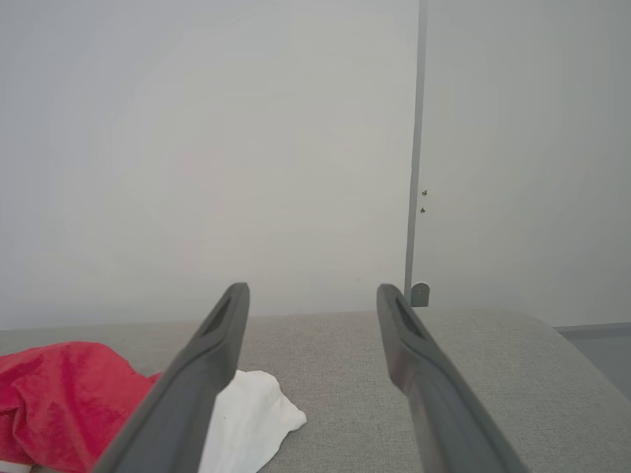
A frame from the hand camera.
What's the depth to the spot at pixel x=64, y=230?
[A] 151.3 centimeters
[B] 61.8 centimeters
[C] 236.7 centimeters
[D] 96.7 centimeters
[B] 61.8 centimeters
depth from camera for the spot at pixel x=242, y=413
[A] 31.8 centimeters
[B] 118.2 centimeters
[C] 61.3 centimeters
[A] 31.8 centimeters
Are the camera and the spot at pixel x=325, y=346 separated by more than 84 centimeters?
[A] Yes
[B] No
[B] No
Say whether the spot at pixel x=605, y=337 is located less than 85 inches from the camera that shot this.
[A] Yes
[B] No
[A] Yes
